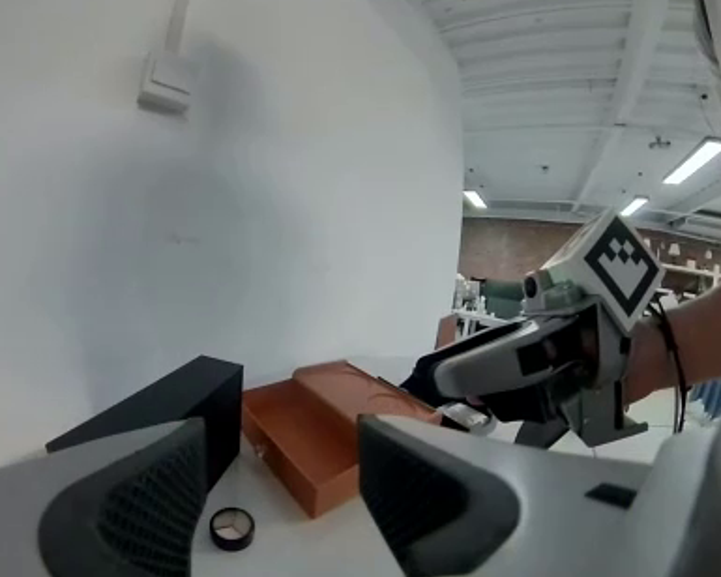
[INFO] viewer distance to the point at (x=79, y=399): 27.7 centimetres
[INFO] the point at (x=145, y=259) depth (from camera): 35.5 centimetres
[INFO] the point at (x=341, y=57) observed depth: 70.1 centimetres
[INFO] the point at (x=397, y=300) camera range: 118.1 centimetres
